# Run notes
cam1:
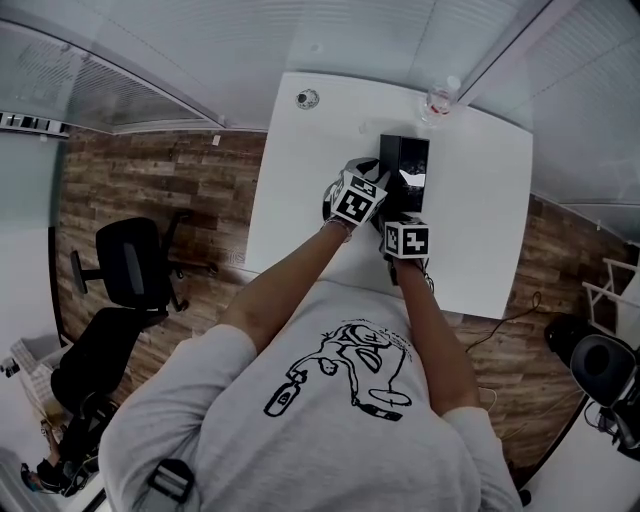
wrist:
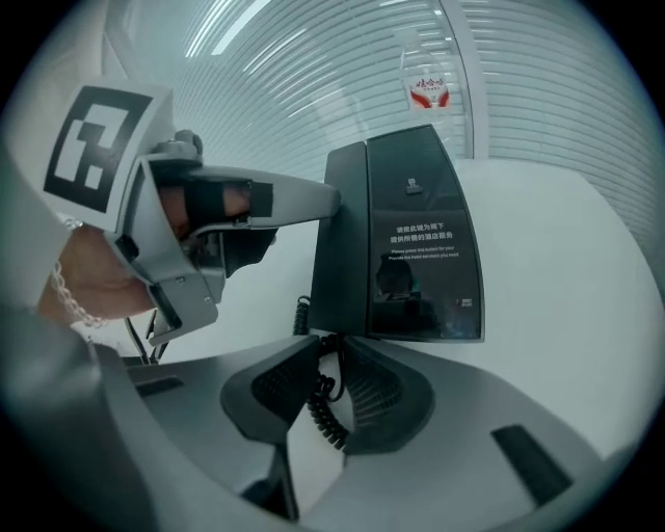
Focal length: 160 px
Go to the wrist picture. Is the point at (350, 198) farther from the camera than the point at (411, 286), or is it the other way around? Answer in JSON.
{"answer": "point at (350, 198)"}

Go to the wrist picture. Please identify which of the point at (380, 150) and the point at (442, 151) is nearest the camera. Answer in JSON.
{"answer": "point at (442, 151)"}

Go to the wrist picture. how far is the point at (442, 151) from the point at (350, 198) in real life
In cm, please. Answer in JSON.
{"answer_cm": 8.9}

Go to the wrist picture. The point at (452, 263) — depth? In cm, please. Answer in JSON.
{"answer_cm": 8.0}

